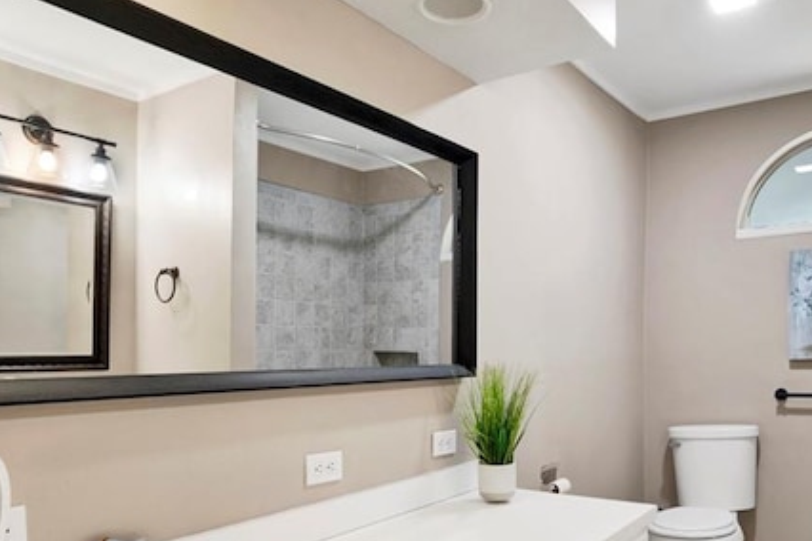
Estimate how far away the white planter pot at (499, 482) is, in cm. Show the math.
Opposite edges: (496, 464), (496, 503)
Actual span: about 11.8 cm
Span in the image = 503 - 464 = 39 px
Focal length: about 680 px
Depth = focal length * actual span / span in the image = 680 * 11.8 / 39 = 205.7 cm
